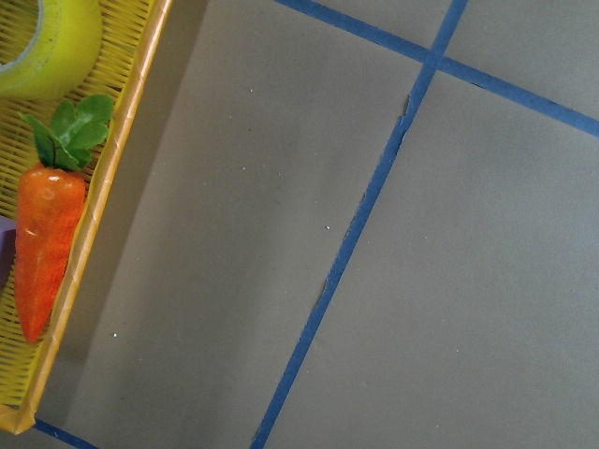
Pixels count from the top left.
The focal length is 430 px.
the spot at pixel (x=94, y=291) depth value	34.8 centimetres
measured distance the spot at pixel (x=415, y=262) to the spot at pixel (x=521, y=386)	12.8 centimetres
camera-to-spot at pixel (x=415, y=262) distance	32.6 centimetres
